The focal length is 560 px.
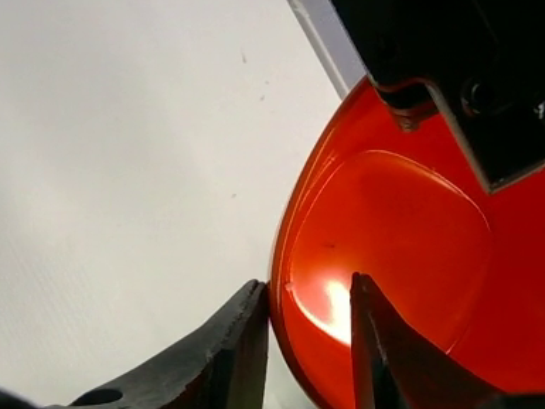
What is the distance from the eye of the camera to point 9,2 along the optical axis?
19.96 inches

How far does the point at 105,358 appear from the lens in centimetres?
42.5

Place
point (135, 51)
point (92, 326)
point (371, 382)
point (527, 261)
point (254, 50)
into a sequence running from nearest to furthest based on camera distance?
point (371, 382) → point (527, 261) → point (92, 326) → point (135, 51) → point (254, 50)

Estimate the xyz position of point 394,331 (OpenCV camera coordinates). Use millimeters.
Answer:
(22, 23, 100)

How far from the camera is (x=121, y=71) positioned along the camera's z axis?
545mm

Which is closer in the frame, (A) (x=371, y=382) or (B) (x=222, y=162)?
(A) (x=371, y=382)

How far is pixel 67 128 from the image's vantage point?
1.603 feet

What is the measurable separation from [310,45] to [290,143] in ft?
0.58

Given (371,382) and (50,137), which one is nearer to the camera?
(371,382)

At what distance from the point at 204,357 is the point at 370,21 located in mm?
57

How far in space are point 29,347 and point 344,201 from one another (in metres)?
0.30

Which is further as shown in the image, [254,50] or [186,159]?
[254,50]

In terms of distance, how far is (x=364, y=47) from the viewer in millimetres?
76

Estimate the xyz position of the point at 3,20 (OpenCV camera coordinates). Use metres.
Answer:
(-0.226, -0.155, 0.497)

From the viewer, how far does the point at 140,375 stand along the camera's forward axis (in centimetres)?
8.6

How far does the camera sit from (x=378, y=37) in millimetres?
75

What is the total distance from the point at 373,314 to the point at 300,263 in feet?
0.24

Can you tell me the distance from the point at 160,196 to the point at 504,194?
1.229 ft

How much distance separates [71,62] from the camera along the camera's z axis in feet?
1.70

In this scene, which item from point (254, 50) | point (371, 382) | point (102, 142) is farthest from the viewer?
point (254, 50)

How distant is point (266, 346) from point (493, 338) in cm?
9.6

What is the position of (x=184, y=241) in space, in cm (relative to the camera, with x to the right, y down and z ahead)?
(-7.7, 3.3, 50.7)

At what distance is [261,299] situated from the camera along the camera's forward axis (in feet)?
0.42
